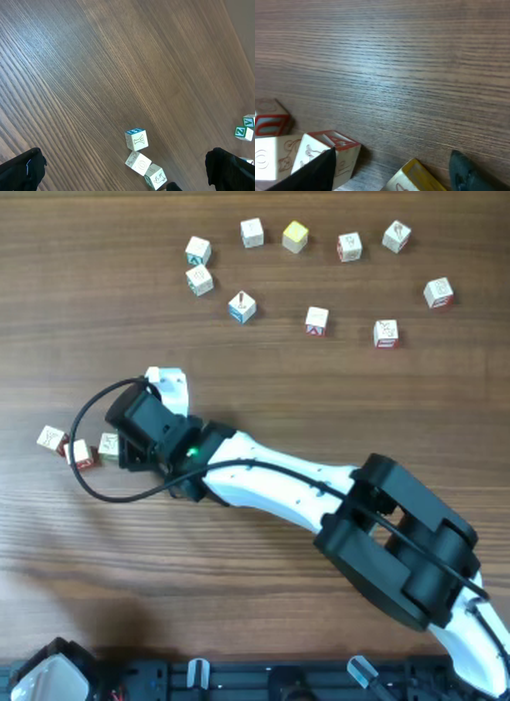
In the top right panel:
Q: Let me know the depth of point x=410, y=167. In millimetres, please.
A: 97 millimetres.
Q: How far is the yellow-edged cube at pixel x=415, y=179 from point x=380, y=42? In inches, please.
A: 3.9 inches.
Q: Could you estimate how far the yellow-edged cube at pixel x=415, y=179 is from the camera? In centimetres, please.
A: 8.8 centimetres.
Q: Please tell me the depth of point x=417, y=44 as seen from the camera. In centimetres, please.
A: 12.2 centimetres.
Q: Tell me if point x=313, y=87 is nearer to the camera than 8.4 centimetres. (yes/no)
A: No.
